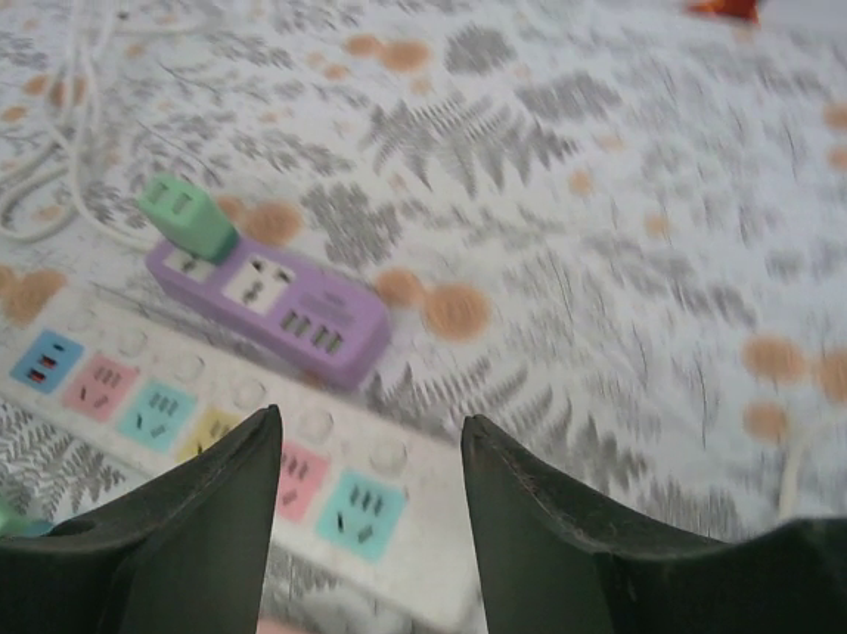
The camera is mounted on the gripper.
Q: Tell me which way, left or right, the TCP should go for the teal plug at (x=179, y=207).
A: Left.
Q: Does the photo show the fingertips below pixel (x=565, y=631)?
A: No.
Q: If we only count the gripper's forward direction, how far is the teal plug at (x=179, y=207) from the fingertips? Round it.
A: 19 cm.
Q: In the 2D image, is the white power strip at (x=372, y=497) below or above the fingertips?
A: Below.
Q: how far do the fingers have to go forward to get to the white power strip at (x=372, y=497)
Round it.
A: 4 cm.
